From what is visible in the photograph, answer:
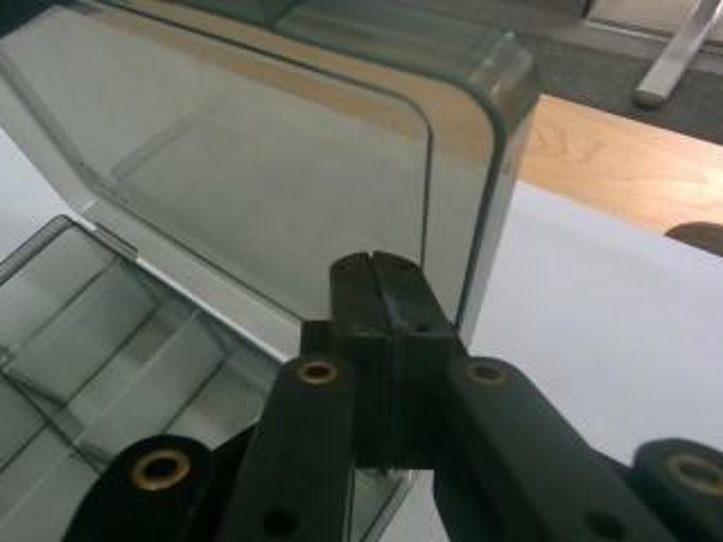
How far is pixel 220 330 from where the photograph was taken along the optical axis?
19.6 centimetres

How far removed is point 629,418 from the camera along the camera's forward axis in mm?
197

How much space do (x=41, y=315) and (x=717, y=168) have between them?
0.37m

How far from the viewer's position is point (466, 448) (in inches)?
2.55

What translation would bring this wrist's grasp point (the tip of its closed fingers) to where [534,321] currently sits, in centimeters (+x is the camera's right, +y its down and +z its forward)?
(7.5, 1.6, 11.0)

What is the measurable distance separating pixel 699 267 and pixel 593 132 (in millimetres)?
117

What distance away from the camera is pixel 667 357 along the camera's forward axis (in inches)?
8.26

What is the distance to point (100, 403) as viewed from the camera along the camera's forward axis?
0.21 m

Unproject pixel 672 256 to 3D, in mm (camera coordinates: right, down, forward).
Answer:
(142, -7, 235)

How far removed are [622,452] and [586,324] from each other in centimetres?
5.4

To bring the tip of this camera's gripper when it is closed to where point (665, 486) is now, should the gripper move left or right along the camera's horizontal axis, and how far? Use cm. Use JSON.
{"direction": "right", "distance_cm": 3.3}

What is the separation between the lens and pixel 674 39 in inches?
51.14

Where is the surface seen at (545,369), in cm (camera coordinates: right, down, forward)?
(7.7, 4.1, 21.1)

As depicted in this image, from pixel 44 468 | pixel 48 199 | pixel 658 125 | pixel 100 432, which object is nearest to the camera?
pixel 100 432

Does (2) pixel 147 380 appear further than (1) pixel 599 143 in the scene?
No

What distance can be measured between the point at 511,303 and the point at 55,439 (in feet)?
0.69

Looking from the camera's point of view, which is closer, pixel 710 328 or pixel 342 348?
pixel 342 348

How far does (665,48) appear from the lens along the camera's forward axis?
130.9 centimetres

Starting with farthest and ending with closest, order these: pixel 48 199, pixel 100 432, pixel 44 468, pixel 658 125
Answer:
pixel 658 125 > pixel 48 199 > pixel 44 468 > pixel 100 432

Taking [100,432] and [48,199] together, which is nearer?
[100,432]

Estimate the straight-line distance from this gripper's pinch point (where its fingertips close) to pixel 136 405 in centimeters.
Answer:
11.6

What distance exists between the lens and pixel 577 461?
0.06 metres

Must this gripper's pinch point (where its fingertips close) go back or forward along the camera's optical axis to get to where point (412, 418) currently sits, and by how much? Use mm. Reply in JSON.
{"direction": "back", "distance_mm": 32}

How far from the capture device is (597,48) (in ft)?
4.37

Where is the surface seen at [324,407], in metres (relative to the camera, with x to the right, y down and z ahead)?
(-0.005, 0.018, 0.065)

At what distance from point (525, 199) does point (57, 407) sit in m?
0.25
